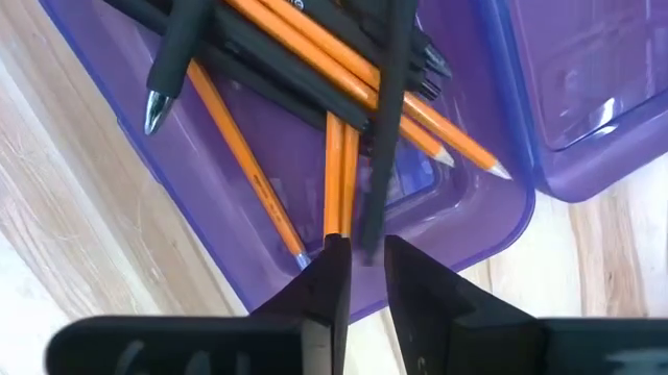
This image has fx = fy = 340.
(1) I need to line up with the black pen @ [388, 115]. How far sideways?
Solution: Right 10 millimeters
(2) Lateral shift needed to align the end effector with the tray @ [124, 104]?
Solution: Left 104 millimeters
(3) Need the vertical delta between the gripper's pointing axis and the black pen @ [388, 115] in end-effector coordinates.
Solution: Up 37 millimeters
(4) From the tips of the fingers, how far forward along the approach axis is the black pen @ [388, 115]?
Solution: 37 millimeters
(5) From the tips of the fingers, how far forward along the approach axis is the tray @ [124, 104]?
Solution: 57 millimeters
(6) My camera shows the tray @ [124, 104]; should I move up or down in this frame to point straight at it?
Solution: Up
